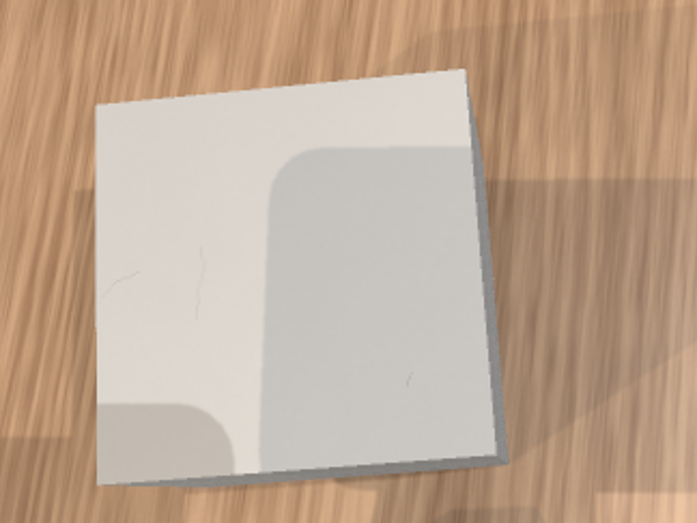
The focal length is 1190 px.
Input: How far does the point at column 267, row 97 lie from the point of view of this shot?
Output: About 17.4 cm
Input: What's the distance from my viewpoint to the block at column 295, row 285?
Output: About 16.8 cm
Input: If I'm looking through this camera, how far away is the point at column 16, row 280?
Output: About 23.4 cm
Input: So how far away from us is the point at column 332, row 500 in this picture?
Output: About 21.6 cm
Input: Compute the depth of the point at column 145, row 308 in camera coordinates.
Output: About 17.1 cm
